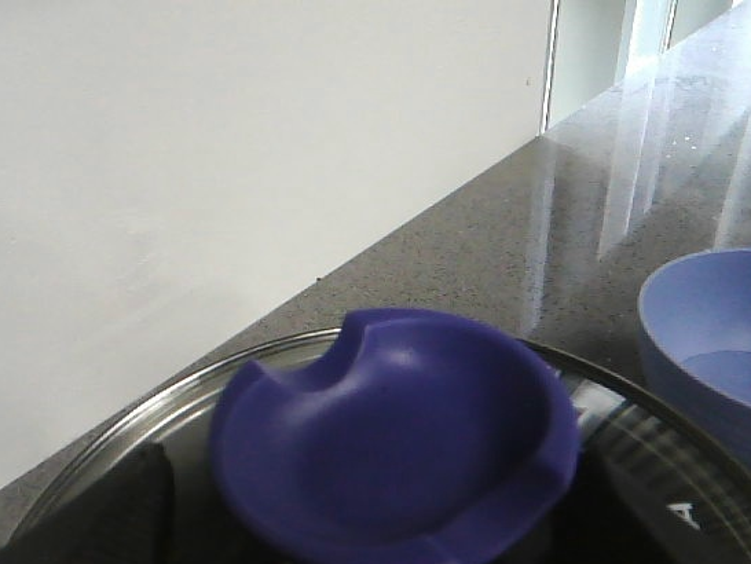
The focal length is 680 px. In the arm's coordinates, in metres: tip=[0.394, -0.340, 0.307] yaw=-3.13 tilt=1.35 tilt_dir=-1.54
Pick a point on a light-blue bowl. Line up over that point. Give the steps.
Light-blue bowl: pixel (724, 312)
Where the gripper would land: (367, 494)
Error right in the image ~ 0.204 m
Error up in the image ~ 0.259 m
Image right, in the arm's axes = (cos(yaw), sin(yaw)) = (cos(-3.13), sin(-3.13)) = (-1.000, -0.012)
Image up, in the arm's axes = (-sin(yaw), cos(yaw)) = (0.012, -1.000)
Move = error right * image right + error up * image up = 0.204 * (-1.000, -0.012) + 0.259 * (0.012, -1.000) = (-0.201, -0.261) m
Target = tip + move = (0.394, -0.340) + (-0.201, -0.261) = (0.193, -0.601) m
Length of the move = sqrt((-0.201)**2 + (-0.261)**2) = 0.329 m
Lined up before the move (within 0.02 m)? 0.329 >= 0.02, so no
